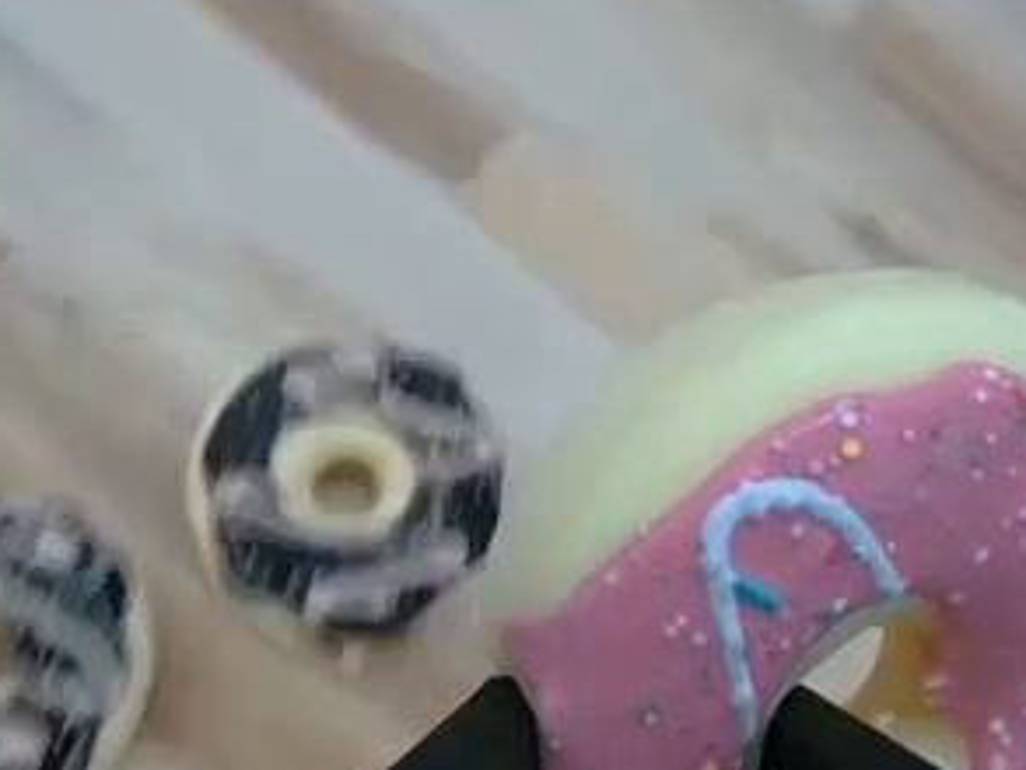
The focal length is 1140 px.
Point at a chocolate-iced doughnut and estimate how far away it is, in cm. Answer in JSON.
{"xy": [348, 453], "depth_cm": 29.4}
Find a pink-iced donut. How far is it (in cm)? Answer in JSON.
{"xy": [877, 456], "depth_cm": 9.5}
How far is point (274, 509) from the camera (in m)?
0.287
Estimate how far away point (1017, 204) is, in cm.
37.4
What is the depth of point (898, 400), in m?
0.095
